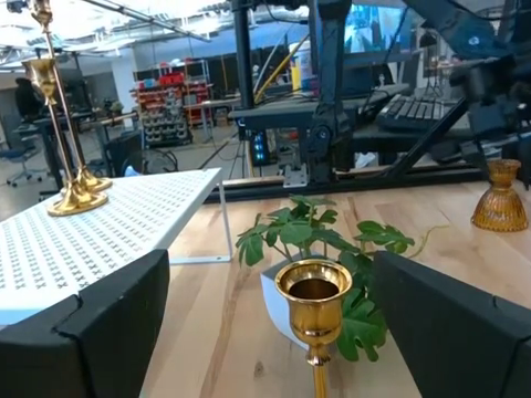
[INFO] the brass candle stick holder at (314,281) offset left or right: 2.3 cm to the right
[INFO] depth at the brass candle stick holder at (314,281): 15.9 cm
[INFO] the brass candle stick holder at (314,281) vertical misalignment, end effector frame: 3.1 cm down
